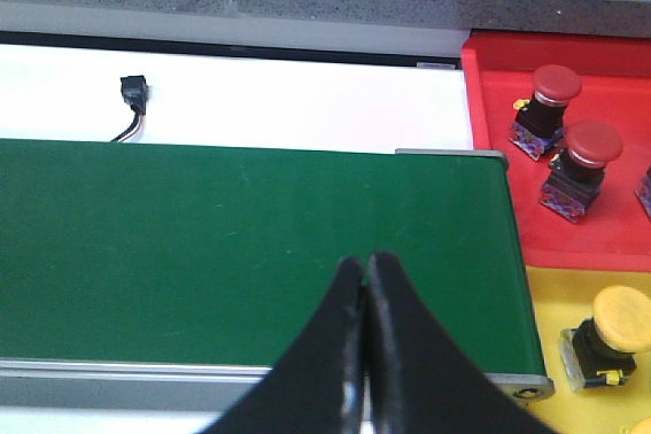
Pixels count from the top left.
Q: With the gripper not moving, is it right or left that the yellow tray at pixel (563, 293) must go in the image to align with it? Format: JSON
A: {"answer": "left"}
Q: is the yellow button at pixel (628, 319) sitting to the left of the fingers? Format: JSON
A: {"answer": false}
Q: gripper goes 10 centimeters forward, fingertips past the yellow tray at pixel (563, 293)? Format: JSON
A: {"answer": false}
